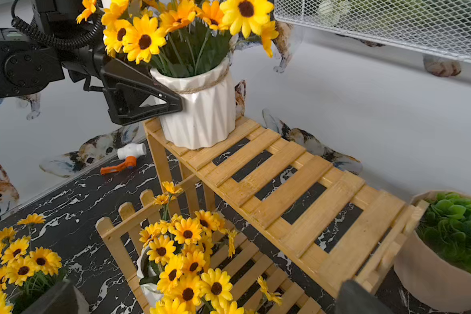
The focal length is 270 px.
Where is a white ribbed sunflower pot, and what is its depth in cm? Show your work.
Pixel: (199, 109)
Opposite edges: (193, 76), (207, 147)
Size in the image = √((207 − 193)² + (147 − 76)²) = 72 px
Real size ≈ 7.6 cm
Depth = focal length × real size / size in the image = 270 × 7.6 / 72 = 28.5 cm
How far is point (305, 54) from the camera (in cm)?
58.9
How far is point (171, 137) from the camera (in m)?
0.30
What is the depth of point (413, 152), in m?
0.50
